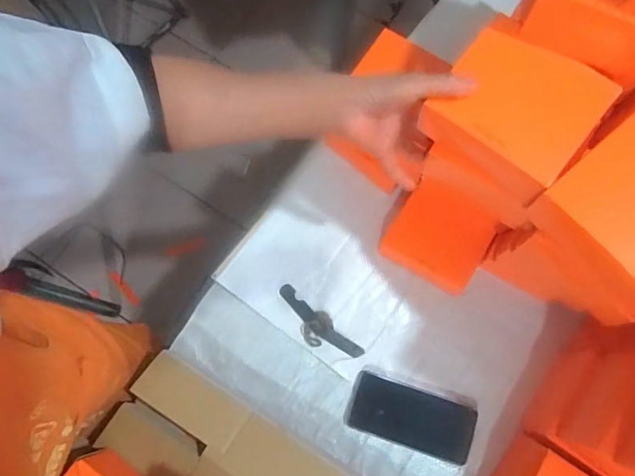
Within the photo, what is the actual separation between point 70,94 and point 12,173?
6.4 cm

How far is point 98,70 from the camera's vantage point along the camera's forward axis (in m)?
0.30

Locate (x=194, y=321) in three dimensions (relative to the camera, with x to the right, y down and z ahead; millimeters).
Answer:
(-173, 119, 645)

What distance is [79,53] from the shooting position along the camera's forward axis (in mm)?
288

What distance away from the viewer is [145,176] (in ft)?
4.52

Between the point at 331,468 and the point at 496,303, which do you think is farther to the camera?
the point at 496,303

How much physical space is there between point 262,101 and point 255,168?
1.03 meters

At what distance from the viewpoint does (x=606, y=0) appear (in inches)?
13.79

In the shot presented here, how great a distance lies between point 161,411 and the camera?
0.57 meters

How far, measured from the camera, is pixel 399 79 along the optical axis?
1.223 feet

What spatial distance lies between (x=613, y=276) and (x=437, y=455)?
338 mm

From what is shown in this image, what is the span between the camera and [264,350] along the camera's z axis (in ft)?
2.06

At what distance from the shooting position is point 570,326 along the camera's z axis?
0.61 meters

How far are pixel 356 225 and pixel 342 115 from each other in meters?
0.29

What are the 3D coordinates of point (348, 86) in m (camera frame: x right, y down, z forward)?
(0.026, -0.124, 0.380)

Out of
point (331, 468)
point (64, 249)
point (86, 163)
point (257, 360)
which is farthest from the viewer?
point (64, 249)

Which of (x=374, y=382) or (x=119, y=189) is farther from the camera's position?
(x=119, y=189)

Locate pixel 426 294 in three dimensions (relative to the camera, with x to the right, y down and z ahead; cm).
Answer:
(15.5, 8.0, 63.5)

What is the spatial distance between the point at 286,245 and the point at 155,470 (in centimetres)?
33.1

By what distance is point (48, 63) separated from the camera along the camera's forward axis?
0.867 feet

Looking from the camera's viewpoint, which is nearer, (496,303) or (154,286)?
(496,303)

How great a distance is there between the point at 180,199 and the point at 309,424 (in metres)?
0.96

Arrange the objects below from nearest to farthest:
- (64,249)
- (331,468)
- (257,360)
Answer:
(331,468), (257,360), (64,249)
